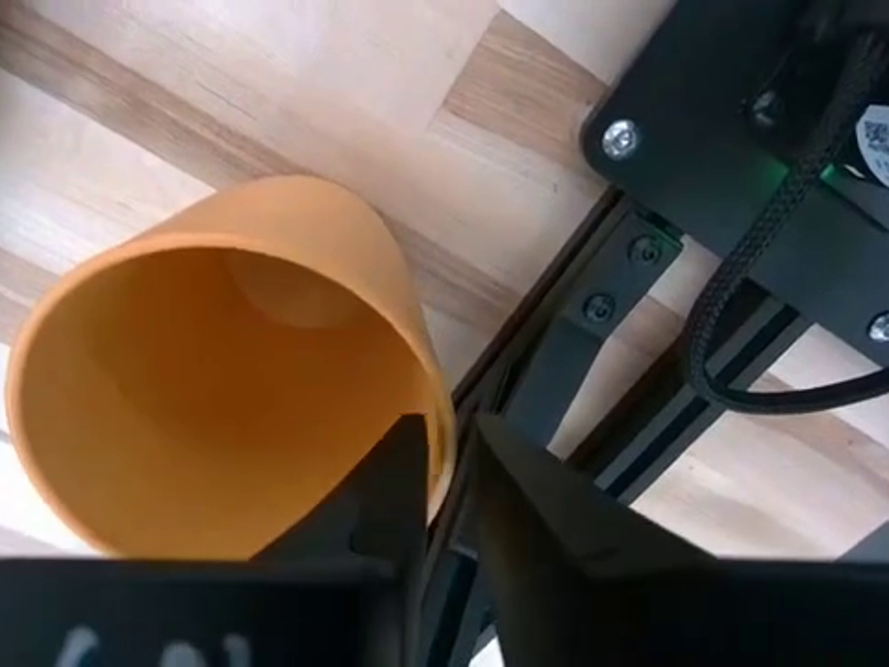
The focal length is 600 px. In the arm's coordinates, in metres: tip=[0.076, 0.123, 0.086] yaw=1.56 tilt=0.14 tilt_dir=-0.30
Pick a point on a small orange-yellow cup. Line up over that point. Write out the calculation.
Small orange-yellow cup: pixel (226, 362)
Spot straight below the gripper: (432, 238)
Offset right in the picture ~ -0.057 m
Offset up in the picture ~ -0.016 m
Picture right, in the arm's axes = (cos(yaw), sin(yaw)) = (cos(1.56), sin(1.56)) = (0.011, 1.000)
Picture up, in the arm's axes = (-sin(yaw), cos(yaw)) = (-1.000, 0.011)
Move = offset right * picture right + offset up * picture up = -0.057 * (0.011, 1.000) + (-0.016) * (-1.000, 0.011) = (0.015, -0.057) m
Goal = tip + move = (0.076, 0.123) + (0.015, -0.057) = (0.091, 0.066) m
Length of the move = sqrt(0.015**2 + (-0.057)**2) = 0.059 m
Lined up already (within 0.02 m)? 0.059 >= 0.02, so no
